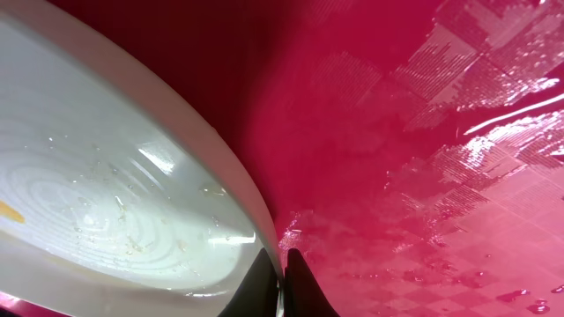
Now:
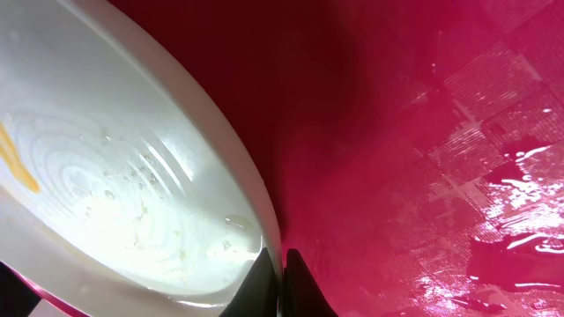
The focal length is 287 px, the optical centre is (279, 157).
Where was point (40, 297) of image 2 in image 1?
[19, 314]
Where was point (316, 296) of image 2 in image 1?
on the gripper
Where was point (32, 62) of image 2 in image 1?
out of view
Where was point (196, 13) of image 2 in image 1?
out of view
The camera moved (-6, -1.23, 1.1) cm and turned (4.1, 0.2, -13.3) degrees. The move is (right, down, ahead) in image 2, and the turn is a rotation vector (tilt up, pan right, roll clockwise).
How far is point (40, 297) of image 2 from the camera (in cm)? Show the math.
Same point in image 1: (19, 314)
Lens distortion: small
With the camera's turn undone = (19, 314) rotated by (-4.1, -0.2, 13.3) degrees = (-25, 274)
Disparity in x = -25 - 40 = -65 px
Pixels from centre = -25 - 279 = -304 px
Depth = (focal length * move right - pixels from centre * move ahead) / disparity = (287 * (-6) - (-304) * 1.1) / (-65) = (-1722 - (-334.4)) / (-65) = -1387.6 / (-65) = 21.3 cm
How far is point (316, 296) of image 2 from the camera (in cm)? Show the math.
Same point in image 1: it moves with the camera, so can't triangulate
Depth ≈ 6.2 cm
